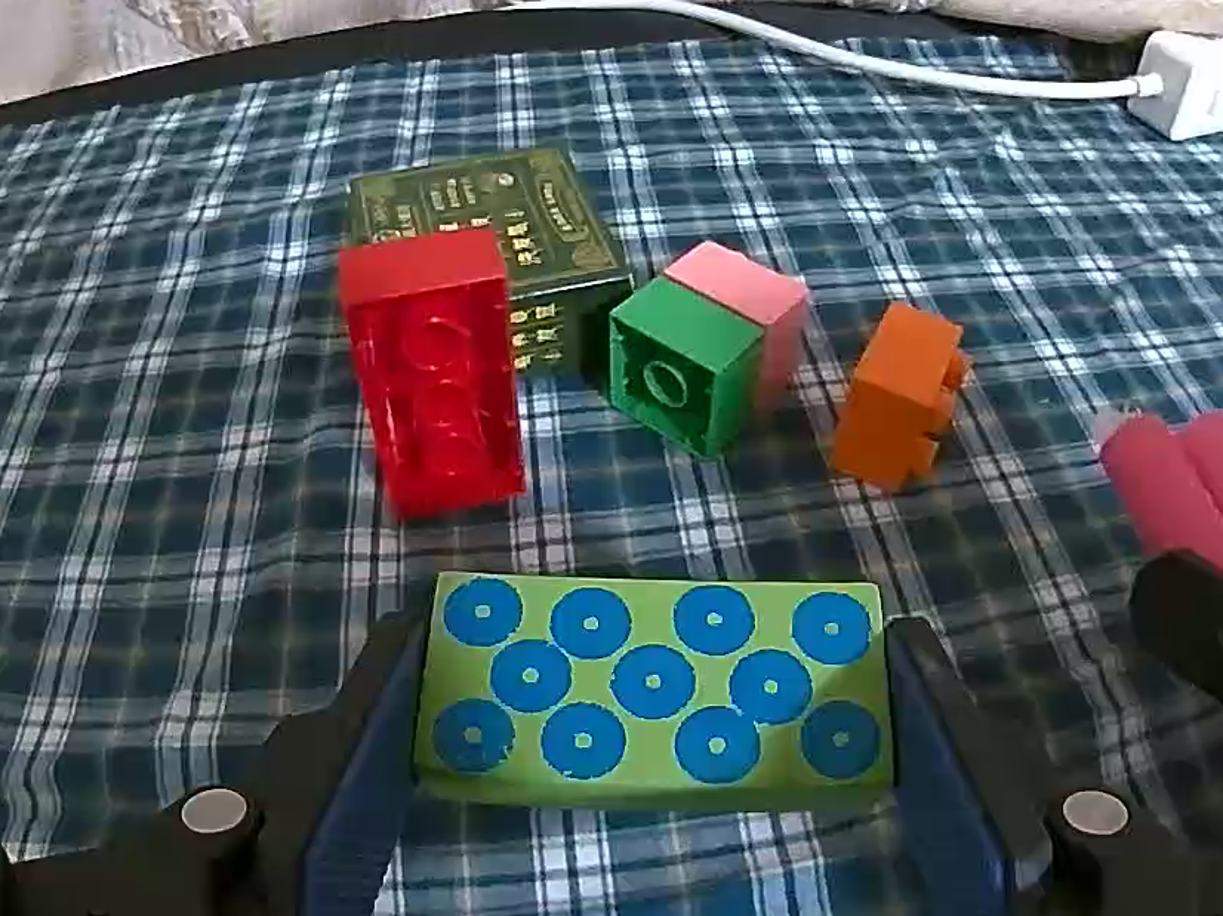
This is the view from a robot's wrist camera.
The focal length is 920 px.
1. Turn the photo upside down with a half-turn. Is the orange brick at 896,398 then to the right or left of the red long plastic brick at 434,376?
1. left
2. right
1
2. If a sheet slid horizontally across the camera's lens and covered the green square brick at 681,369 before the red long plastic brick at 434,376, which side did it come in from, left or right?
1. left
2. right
2
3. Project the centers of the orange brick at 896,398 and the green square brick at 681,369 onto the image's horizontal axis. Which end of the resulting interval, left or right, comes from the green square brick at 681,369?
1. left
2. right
1
